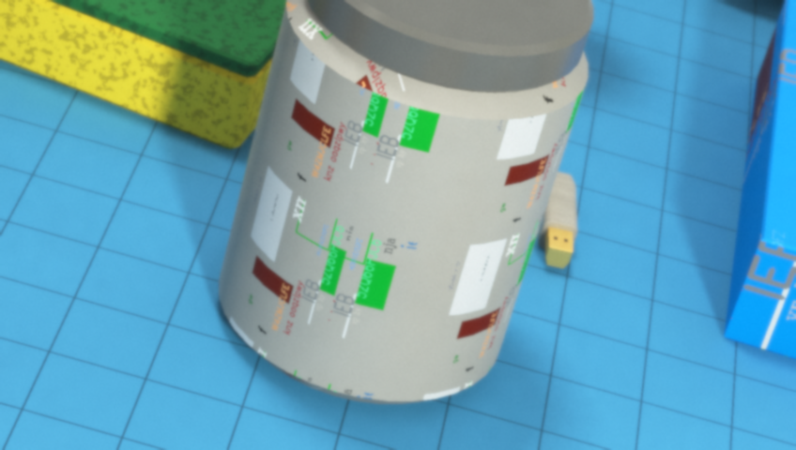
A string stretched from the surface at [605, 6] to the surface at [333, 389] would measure 30.6 cm.
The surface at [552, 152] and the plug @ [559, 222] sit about 11.9 cm from each other.
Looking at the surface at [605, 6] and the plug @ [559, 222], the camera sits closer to the plug @ [559, 222].
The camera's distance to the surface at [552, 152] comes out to 70.4 cm.
